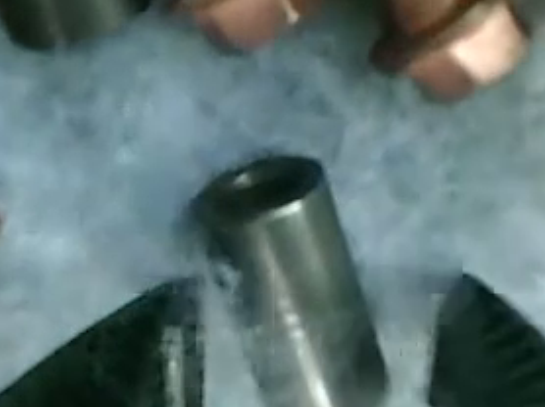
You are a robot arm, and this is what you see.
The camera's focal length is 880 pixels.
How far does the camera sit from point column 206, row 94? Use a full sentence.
The depth of point column 206, row 94 is 4.5 inches.

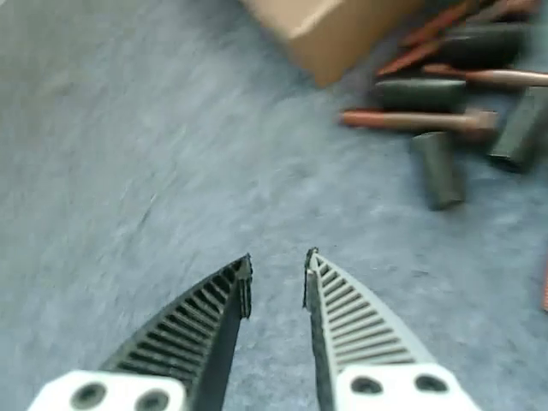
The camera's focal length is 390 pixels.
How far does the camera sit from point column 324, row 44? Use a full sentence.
The depth of point column 324, row 44 is 7.4 inches.

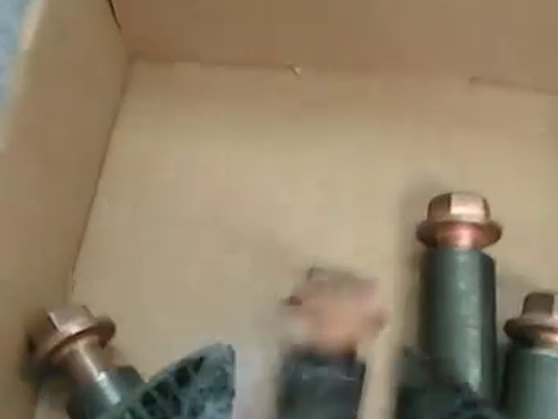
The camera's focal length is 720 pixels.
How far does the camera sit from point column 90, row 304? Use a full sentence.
The depth of point column 90, row 304 is 7.3 inches.

